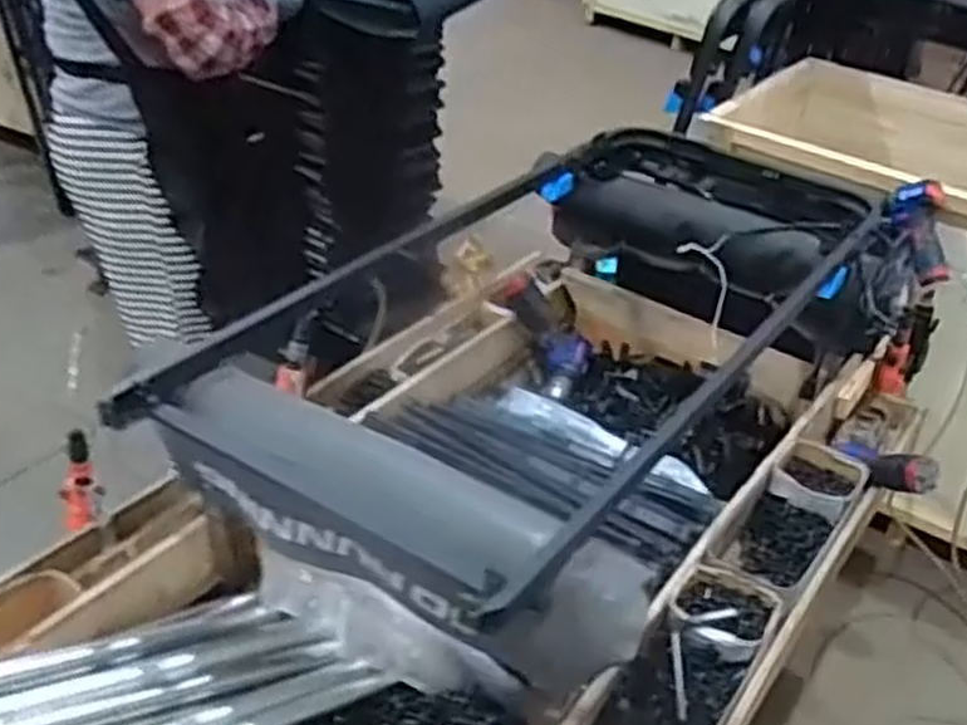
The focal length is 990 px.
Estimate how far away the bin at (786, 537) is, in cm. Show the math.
Edge pixels: (718, 560), (853, 494)
Physical span ≈ 20.2 cm
Span in the image = √((853 − 718)² + (560 − 494)²) = 150 px
Distance from the camera = focal length × physical span ÷ span in the image = 990 × 20.2 ÷ 150 = 133.3 cm
